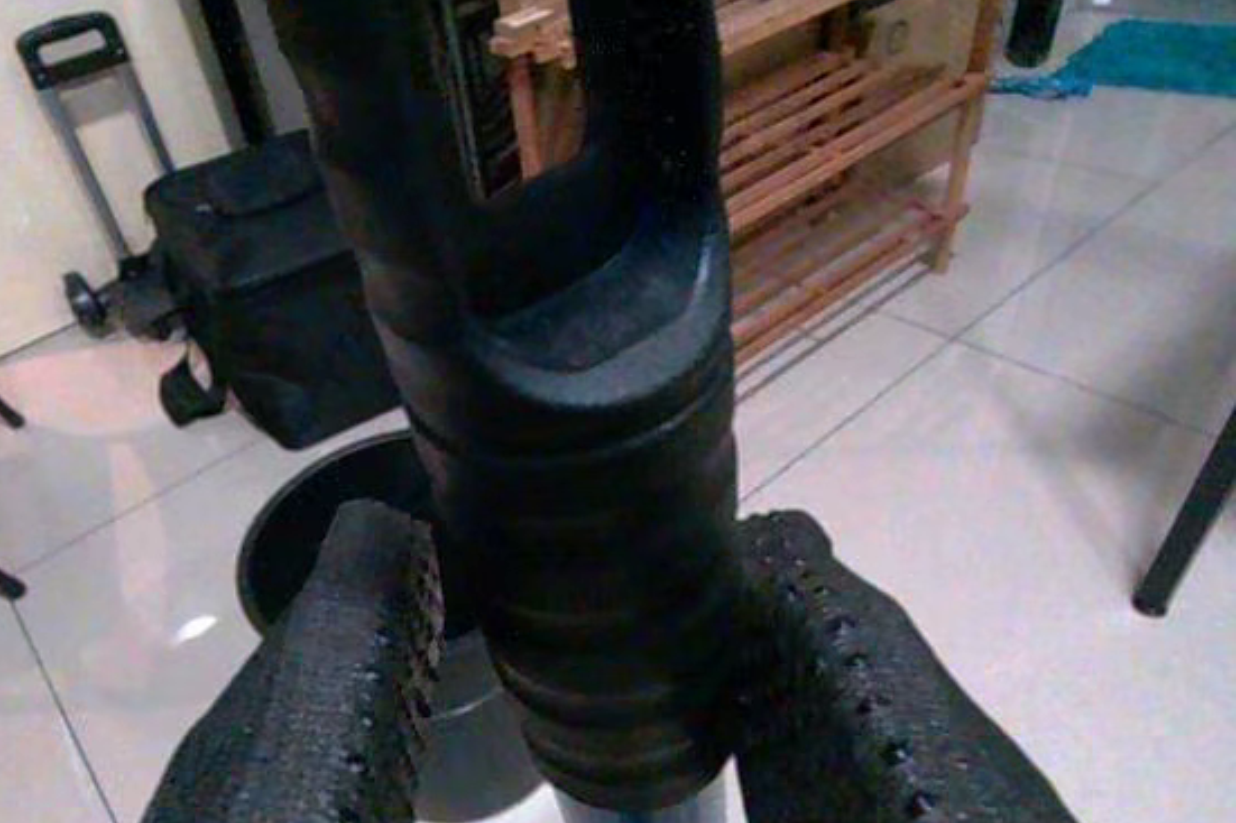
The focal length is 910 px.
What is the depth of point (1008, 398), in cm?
102.8
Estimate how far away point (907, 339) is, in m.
1.137
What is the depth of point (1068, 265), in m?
1.193
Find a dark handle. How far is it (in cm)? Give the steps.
Position in the image: (48, 75)
Opposite edges: (25, 65), (118, 31)
Size in pixels = √((118 - 25)² + (65 - 31)²) = 99 px
Actual size ≈ 14.1 cm
Distance = focal length · actual size / size in pixels = 910 · 14.1 / 99 = 129.6 cm
